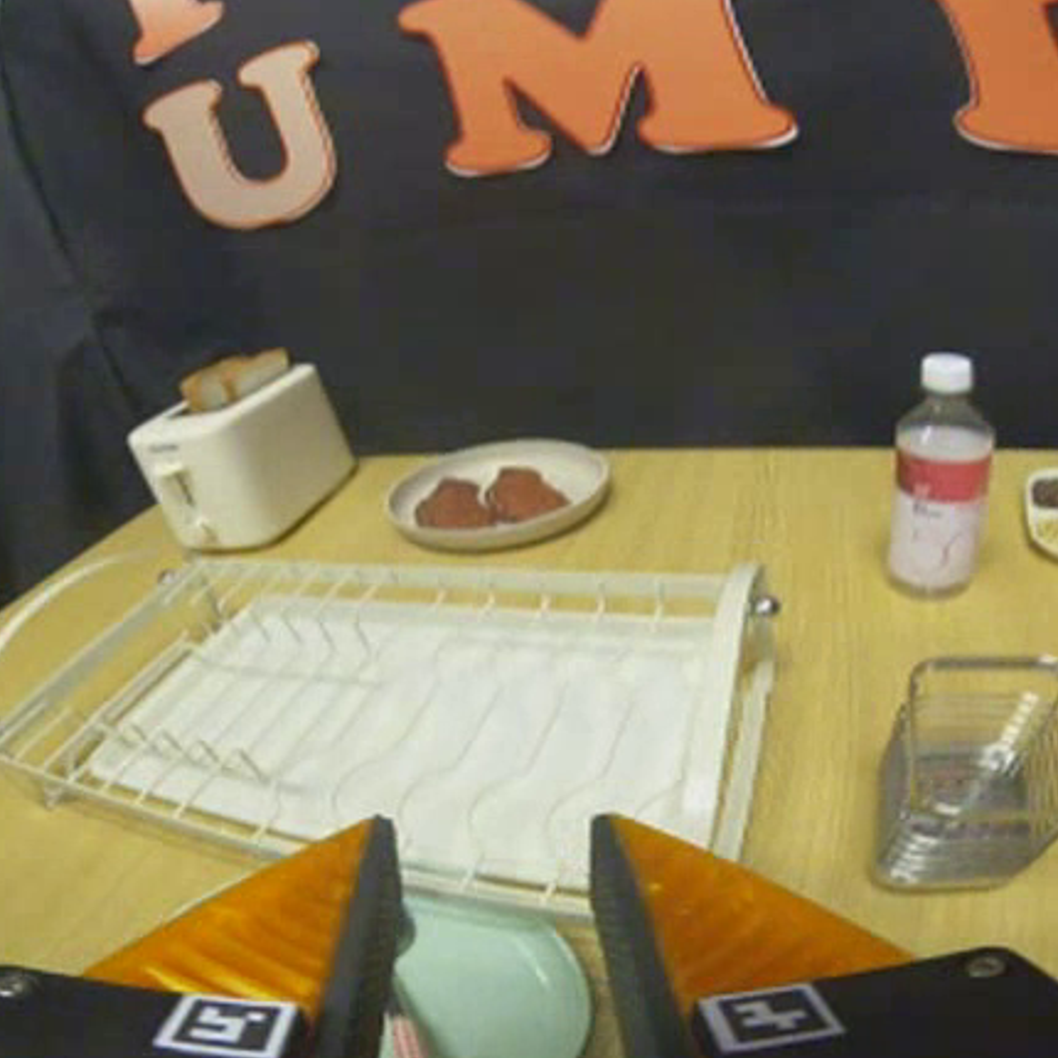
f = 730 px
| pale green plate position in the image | (498, 1019) |
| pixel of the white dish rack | (389, 707) |
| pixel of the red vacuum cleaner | red vacuum cleaner not found |
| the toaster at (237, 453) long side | 0.200 m |
